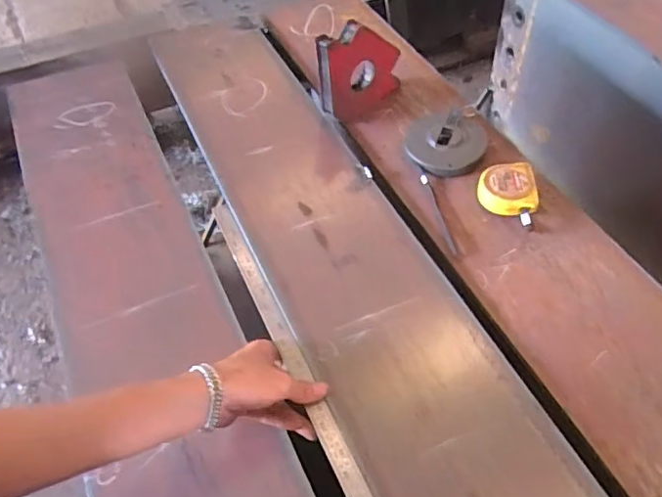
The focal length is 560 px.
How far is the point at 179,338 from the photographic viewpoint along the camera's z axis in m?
0.64

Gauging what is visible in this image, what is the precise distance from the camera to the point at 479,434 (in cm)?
50.9

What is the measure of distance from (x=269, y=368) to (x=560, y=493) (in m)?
0.27

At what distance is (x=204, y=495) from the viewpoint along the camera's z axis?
49.1 cm

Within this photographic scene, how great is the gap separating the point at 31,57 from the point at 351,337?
1576mm

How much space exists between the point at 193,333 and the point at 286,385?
0.670 ft

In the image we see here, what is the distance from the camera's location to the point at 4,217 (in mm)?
1831

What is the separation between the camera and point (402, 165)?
0.76 meters

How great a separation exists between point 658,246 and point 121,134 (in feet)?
3.69

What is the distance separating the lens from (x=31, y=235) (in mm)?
1848

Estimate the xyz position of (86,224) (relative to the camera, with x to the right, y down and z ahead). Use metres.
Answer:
(-0.297, -0.029, 0.675)

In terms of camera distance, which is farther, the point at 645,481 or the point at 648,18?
the point at 648,18

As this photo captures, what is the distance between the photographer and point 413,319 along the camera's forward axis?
588 mm

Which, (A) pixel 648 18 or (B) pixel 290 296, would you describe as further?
(A) pixel 648 18

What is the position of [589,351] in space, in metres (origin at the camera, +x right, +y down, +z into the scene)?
(0.266, 0.107, 0.578)

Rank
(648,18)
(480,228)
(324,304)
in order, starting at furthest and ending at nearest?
(648,18) > (480,228) > (324,304)

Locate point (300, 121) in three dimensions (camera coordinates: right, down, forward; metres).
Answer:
(-0.043, -0.178, 0.796)

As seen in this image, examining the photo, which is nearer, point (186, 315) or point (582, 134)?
point (186, 315)

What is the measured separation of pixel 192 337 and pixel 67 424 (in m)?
0.25

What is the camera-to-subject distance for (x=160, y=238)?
26.97 inches

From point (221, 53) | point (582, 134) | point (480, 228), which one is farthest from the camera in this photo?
point (582, 134)

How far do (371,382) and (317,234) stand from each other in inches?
7.85

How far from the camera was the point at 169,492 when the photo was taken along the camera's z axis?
490mm
